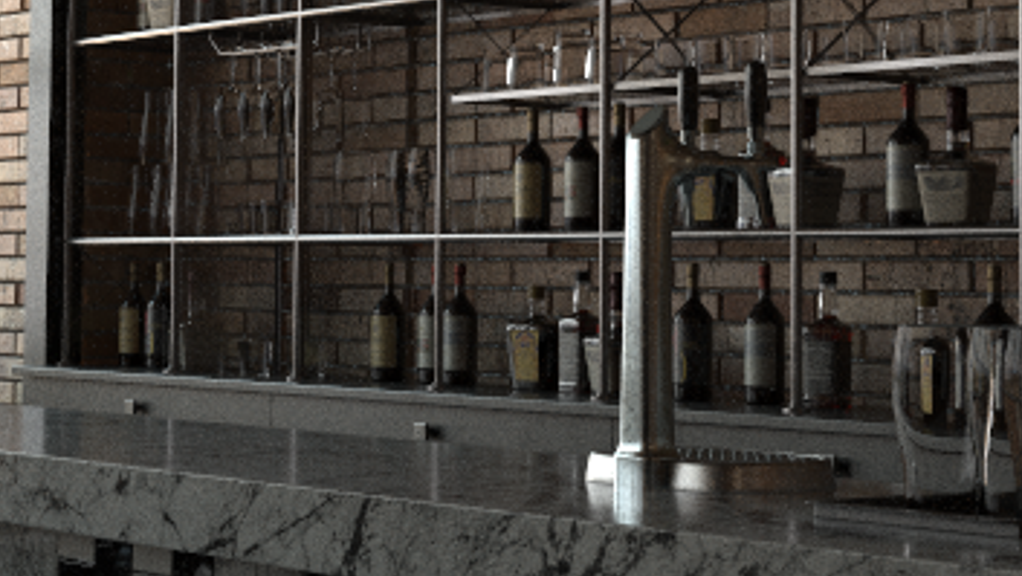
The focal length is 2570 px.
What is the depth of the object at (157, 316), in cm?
721.0
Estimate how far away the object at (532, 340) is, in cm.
598.6
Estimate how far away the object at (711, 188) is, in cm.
556.2
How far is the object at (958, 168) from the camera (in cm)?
501.1
